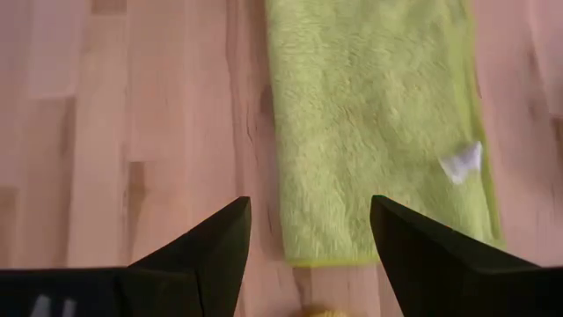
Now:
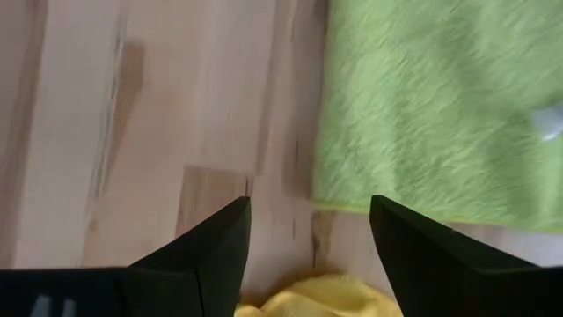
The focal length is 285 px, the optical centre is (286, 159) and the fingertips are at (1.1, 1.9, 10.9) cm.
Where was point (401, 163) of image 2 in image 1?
[352, 218]
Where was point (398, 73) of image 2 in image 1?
[336, 148]
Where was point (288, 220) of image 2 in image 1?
[273, 278]
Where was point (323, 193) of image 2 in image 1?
[291, 253]
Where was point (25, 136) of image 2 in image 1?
[64, 247]
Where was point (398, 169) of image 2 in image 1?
[350, 223]
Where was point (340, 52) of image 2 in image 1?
[285, 143]
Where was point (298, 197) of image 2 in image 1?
[277, 260]
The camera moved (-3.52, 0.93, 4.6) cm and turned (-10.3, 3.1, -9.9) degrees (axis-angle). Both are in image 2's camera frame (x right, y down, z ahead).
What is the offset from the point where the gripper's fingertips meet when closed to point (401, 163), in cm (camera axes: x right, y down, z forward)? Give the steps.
Match in image 1: (352, 218)
Lens distortion: small
Without the rotation = (352, 218) rotated by (10.3, -3.1, 9.9) degrees = (328, 175)
Parallax in x = 328 − 401 = -73 px
Pixels from centre = 328 − 286 = 42 px
Depth = (focal length × move right − pixels from centre × move ahead) ÷ parallax = (285 × (-3.52) − 42 × 4.6) ÷ (-73) = (-1003.2 − 193.2) ÷ (-73) = -1196.4 ÷ (-73) = 16.4 cm
Right of the camera = (x − centre x) × depth ÷ focal length = (401 − 286) × 16.4 ÷ 285 = 6.6 cm
Down from the camera = (y − centre y) × depth ÷ focal length = (163 − 159) × 16.4 ÷ 285 = 0.2 cm
From the fingertips = (right, down, depth) − fingertips = (6.6, 0.2, 16.4) − (1.1, 1.9, 10.9) = (5.5, -1.7, 5.5) cm
Between the fingers? no
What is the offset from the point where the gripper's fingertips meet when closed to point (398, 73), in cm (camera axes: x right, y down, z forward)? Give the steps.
Match in image 1: (336, 148)
Lens distortion: small
Without the rotation = (336, 148) rotated by (10.3, -3.1, 9.9) degrees = (327, 104)
Parallax in x = 327 − 398 = -71 px
Pixels from centre = 327 − 286 = 41 px
Depth = (focal length × move right − pixels from centre × move ahead) ÷ parallax = (285 × (-3.52) − 41 × 4.6) ÷ (-71) = (-1003.2 − 188.6) ÷ (-71) = -1191.8 ÷ (-71) = 16.8 cm
Right of the camera = (x − centre x) × depth ÷ focal length = (398 − 286) × 16.8 ÷ 285 = 6.6 cm
Down from the camera = (y − centre y) × depth ÷ focal length = (73 − 159) × 16.8 ÷ 285 = -5.1 cm
From the fingertips = (right, down, depth) − fingertips = (6.6, -5.1, 16.8) − (1.1, 1.9, 10.9) = (5.5, -7.0, 5.9) cm
Between the fingers? no
